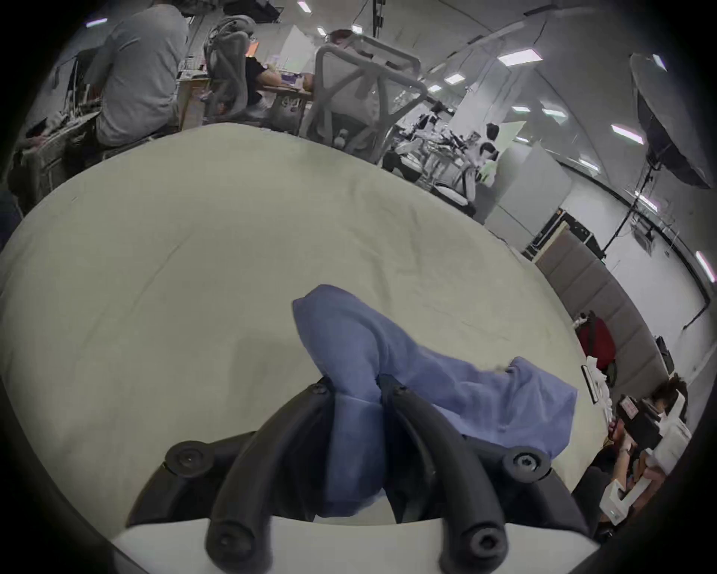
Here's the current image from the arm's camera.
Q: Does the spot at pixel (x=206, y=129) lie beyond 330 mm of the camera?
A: Yep.
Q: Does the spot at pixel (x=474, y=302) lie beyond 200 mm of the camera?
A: Yep.
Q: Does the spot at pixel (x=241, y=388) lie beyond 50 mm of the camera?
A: Yep.
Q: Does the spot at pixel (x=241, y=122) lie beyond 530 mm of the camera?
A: Yep.
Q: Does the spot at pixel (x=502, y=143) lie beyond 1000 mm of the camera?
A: Yep.
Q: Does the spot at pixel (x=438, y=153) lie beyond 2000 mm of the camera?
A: Yep.
